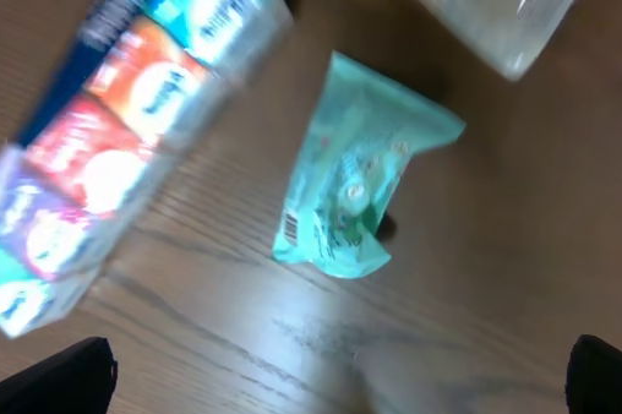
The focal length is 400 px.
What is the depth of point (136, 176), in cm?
22.5
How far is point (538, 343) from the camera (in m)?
0.261
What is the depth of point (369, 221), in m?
0.240
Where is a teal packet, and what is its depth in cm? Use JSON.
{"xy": [378, 124], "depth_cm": 21.3}
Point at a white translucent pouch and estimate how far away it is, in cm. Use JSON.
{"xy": [506, 28], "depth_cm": 22.2}
